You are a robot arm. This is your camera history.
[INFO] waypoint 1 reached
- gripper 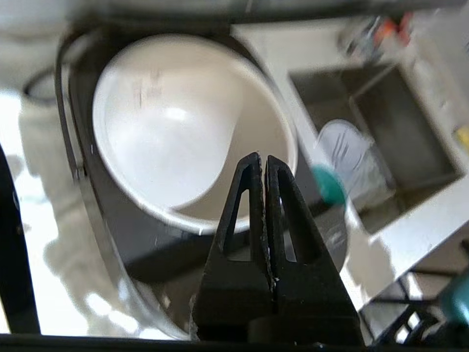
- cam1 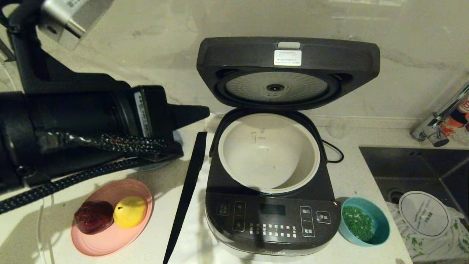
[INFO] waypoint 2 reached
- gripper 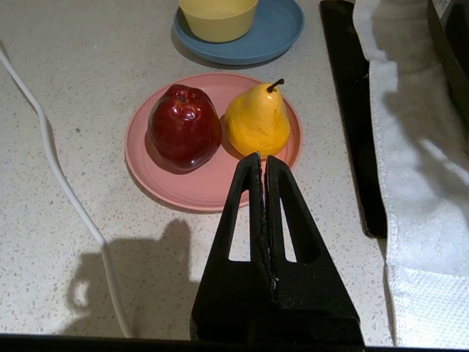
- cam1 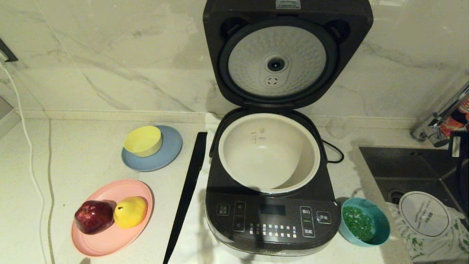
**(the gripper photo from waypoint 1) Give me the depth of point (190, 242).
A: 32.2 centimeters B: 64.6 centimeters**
A

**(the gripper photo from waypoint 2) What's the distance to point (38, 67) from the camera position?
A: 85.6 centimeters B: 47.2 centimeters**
B

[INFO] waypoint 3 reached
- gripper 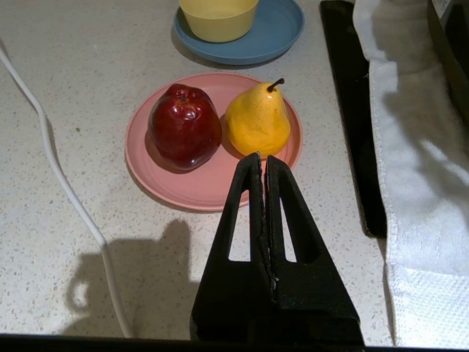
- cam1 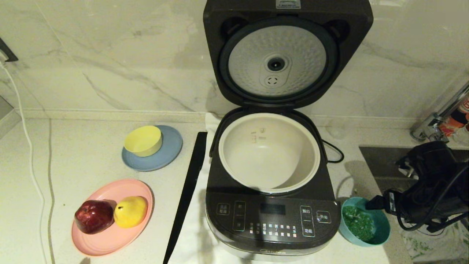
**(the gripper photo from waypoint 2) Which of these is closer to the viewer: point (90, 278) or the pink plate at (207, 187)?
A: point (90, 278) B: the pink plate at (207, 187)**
A

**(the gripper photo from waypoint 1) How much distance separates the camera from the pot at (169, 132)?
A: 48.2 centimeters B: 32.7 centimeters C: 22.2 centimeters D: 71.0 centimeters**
A

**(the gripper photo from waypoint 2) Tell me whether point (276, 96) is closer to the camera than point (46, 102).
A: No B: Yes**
B

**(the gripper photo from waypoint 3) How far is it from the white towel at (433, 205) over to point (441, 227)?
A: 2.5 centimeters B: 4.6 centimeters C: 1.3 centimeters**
A

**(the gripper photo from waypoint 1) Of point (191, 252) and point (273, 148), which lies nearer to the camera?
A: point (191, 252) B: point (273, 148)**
A

